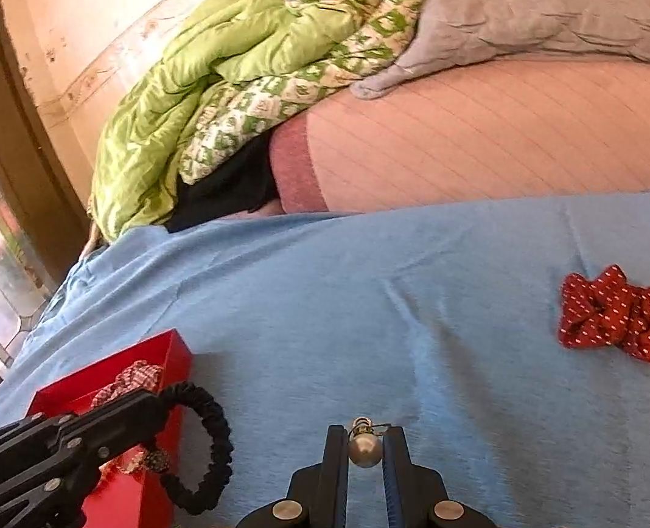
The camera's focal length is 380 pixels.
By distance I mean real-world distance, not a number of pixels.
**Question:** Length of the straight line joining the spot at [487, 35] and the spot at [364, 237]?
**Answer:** 33.3 cm

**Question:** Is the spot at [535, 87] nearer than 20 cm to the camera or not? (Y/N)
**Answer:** N

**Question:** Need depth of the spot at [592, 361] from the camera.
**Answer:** 19.9 cm

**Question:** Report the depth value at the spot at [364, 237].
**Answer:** 46.4 cm

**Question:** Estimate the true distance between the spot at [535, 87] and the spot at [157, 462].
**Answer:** 56.5 cm

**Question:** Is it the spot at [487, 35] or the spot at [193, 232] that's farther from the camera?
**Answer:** The spot at [193, 232]

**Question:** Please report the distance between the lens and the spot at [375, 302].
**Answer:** 33.7 cm

